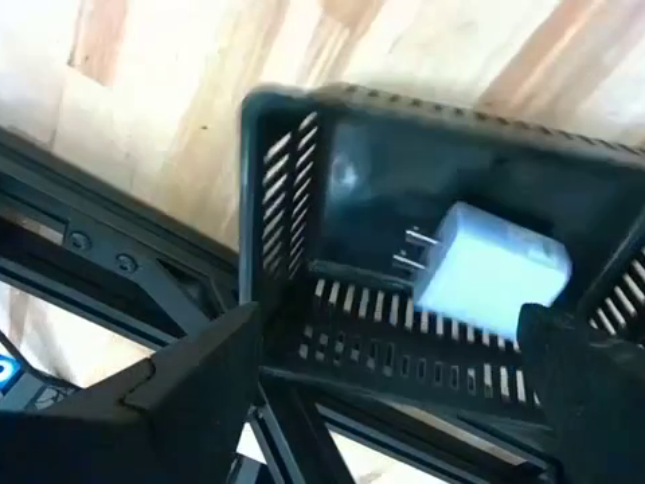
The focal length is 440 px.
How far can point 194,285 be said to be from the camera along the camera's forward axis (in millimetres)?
193

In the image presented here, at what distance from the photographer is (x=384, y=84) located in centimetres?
14.1

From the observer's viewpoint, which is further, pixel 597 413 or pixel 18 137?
pixel 18 137

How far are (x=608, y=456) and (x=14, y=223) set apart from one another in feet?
0.77

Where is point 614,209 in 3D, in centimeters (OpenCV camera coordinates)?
(10.6, -1.2, 14.9)

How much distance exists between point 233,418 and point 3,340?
0.26 metres

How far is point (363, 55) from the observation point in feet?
0.45

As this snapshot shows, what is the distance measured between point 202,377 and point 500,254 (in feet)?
0.35

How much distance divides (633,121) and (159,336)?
211 millimetres

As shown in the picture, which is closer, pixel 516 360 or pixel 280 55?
pixel 280 55

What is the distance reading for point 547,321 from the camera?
8.9 cm

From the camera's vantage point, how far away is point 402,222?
17.0 cm

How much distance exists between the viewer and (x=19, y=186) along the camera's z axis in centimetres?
17.3

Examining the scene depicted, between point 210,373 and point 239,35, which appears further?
point 239,35

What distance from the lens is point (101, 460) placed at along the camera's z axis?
50mm

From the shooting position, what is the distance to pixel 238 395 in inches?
3.55

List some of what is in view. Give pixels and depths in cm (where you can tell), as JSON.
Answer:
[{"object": "white plug charger", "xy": [491, 269], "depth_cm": 14.8}, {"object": "black mesh basket", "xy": [321, 148]}]

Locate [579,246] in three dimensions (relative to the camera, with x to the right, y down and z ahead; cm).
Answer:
(9.9, 0.2, 16.1)
